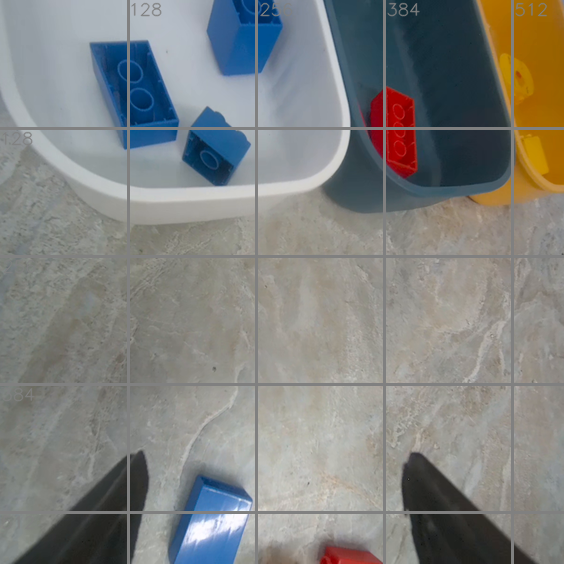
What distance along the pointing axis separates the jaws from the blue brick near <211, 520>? About 38 mm along the axis.
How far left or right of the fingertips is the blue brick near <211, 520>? Maybe 32 mm to the left.
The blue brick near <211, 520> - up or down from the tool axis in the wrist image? Go down.
